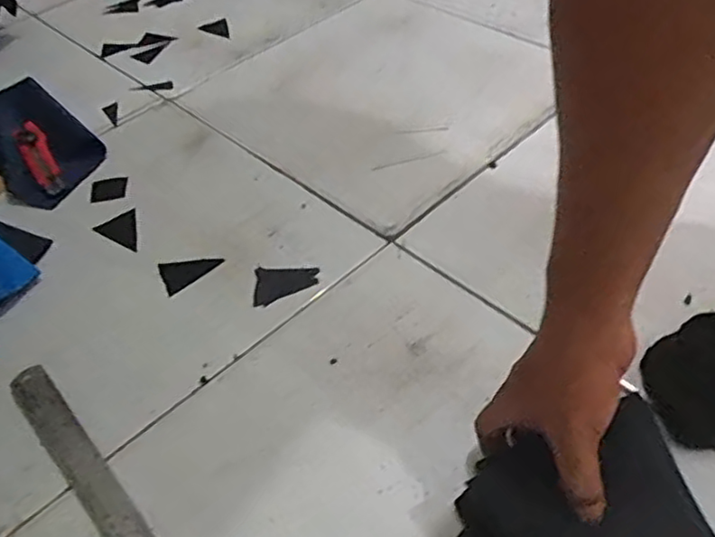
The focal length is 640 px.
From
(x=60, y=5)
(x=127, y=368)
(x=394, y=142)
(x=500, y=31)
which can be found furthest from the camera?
(x=60, y=5)

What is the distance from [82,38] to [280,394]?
0.698m

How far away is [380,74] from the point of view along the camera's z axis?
0.814 m

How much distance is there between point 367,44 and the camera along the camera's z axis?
87.8 centimetres

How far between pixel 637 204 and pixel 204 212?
0.462 meters

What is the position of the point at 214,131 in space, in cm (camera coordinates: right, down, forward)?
(-16.9, -16.2, 76.3)

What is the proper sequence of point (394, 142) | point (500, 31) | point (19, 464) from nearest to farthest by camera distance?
1. point (19, 464)
2. point (394, 142)
3. point (500, 31)

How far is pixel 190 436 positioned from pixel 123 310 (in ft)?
0.495

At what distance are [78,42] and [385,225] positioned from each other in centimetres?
60.6

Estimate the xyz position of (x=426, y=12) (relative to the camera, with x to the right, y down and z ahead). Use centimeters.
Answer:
(10.1, -37.2, 93.1)

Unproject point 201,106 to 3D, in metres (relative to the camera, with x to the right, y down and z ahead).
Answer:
(-0.193, -0.201, 0.802)

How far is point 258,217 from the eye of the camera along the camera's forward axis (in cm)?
65.3

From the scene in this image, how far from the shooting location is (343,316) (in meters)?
0.562

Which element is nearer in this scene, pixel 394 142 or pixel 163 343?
pixel 163 343

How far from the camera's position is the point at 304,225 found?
639mm

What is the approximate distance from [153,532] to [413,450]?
18.9 cm

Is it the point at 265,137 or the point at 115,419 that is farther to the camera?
the point at 265,137

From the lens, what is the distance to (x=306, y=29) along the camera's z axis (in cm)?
92.1

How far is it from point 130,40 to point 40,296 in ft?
1.586

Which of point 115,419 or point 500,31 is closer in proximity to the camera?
point 115,419

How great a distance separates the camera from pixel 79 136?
754 millimetres

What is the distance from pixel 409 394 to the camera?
50.1 centimetres

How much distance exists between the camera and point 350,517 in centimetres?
44.2
